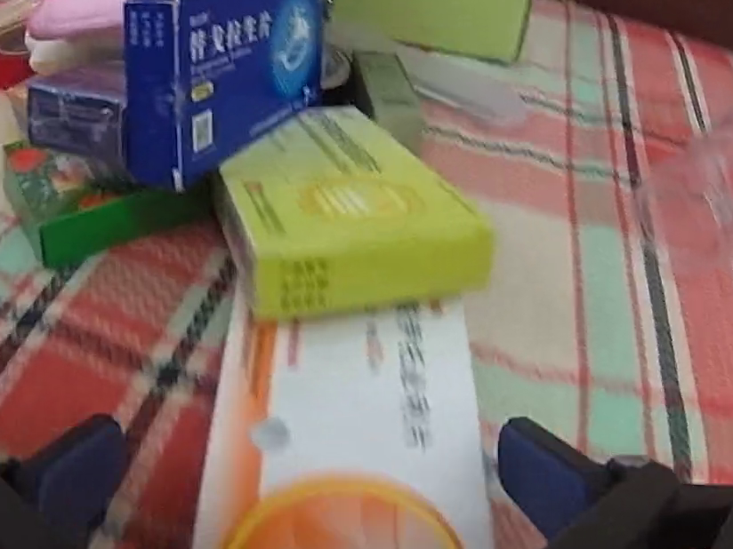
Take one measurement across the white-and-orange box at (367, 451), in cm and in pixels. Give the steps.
Actual span ≈ 5.8 cm
Edge pixels: (209, 452), (482, 451)
Span in pixels = sqrt((482 - 209)^2 + (452 - 451)^2) = 273 px
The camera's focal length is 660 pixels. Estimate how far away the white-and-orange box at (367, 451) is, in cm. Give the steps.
Depth = focal length * actual span / span in pixels = 660 * 5.8 / 273 = 14.0 cm
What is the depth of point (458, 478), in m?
0.13
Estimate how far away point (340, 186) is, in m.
0.17
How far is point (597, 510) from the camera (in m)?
0.08
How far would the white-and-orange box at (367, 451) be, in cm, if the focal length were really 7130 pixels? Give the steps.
Depth = focal length * actual span / span in pixels = 7130 * 5.8 / 273 = 151.5 cm
